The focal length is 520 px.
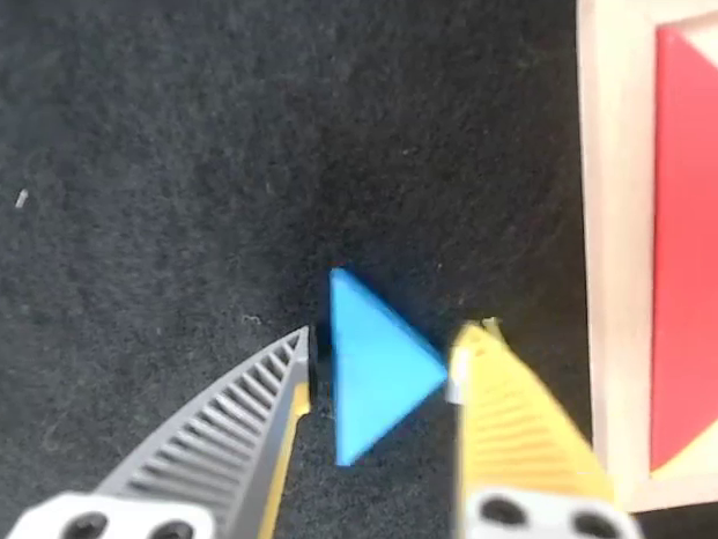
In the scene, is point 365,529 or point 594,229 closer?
point 594,229

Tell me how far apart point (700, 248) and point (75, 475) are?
15.8cm

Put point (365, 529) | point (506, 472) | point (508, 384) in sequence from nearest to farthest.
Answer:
point (506, 472)
point (508, 384)
point (365, 529)

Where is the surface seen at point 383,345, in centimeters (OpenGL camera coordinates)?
(0.5, -1.6, -11.2)

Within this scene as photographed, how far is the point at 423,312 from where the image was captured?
119 mm

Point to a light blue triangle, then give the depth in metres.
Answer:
(377, 364), 0.113 metres

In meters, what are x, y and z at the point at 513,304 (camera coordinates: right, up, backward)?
(0.034, -0.008, -0.118)

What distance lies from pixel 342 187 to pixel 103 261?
2.18 inches

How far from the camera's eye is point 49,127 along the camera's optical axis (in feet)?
0.339

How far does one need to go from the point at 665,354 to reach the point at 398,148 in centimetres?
7.3

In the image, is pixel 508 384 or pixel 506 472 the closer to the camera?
pixel 506 472

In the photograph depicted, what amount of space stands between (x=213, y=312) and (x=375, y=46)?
0.217 feet

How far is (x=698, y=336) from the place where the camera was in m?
0.115

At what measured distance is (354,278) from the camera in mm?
116

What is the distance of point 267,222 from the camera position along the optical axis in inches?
4.36

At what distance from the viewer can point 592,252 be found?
11.1cm

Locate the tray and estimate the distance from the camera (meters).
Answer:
(611,226), 0.105 meters

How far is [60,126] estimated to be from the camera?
103 millimetres

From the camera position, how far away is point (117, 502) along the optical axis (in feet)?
0.238
